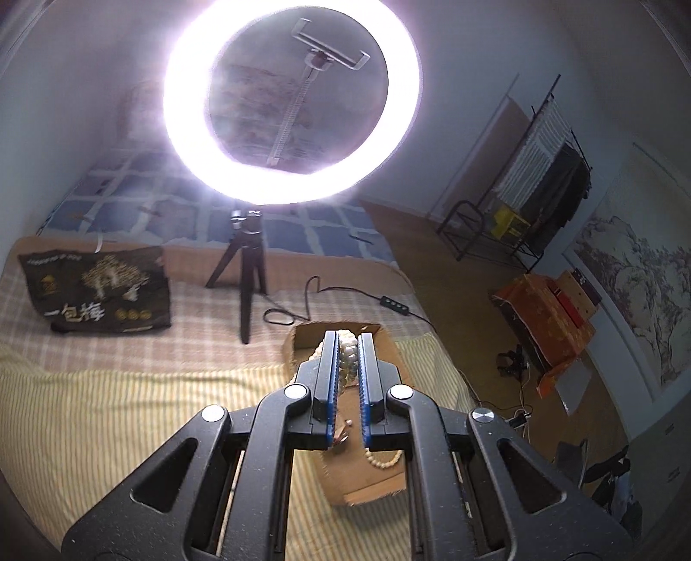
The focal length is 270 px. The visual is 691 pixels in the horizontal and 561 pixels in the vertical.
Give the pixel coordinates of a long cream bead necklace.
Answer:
(348,358)

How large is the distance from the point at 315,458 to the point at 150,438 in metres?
0.209

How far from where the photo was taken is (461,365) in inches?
41.31

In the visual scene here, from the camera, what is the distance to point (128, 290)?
0.255 metres

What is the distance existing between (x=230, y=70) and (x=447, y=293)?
1.475 m

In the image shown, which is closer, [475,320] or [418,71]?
[418,71]

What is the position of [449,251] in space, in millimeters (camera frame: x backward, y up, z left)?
(-1886, 152, -774)

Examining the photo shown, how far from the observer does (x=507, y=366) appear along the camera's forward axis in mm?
1127

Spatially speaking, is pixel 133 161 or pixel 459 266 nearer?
pixel 133 161

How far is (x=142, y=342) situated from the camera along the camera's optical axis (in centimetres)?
29.1

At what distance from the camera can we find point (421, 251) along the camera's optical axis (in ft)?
5.528

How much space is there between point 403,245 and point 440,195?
0.784m

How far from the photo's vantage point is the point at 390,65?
0.662 feet

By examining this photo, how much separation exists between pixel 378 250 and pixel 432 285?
76.9 cm

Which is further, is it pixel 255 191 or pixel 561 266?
pixel 561 266

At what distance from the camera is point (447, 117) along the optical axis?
1559 millimetres

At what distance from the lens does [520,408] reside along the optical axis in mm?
957

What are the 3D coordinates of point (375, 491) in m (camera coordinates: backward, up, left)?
(-0.251, -0.279, -0.037)
